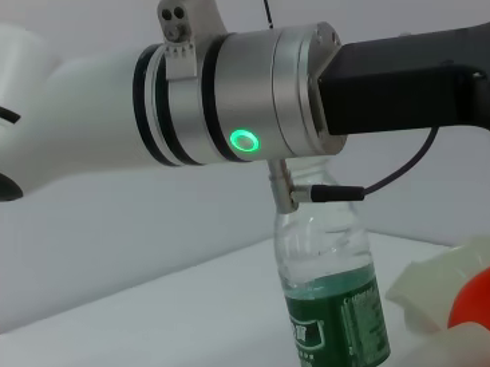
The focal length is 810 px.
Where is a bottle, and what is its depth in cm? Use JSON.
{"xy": [324, 260], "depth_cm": 48.5}
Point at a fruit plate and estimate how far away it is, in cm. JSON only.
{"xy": [426, 289], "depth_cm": 57.2}
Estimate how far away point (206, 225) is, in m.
0.968
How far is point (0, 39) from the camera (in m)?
0.419
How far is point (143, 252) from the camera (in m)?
0.939
